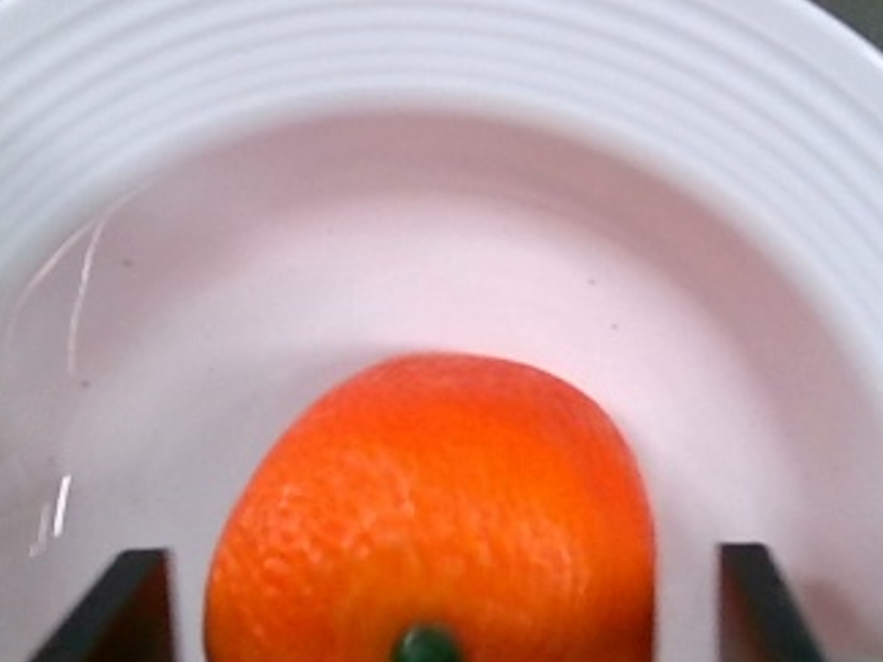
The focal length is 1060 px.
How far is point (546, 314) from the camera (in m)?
0.177
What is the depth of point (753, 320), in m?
0.166
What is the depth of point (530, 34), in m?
0.152
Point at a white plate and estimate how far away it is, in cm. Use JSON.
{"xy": [279, 140], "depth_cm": 16.3}
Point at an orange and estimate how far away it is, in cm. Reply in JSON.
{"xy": [431, 589], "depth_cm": 12.9}
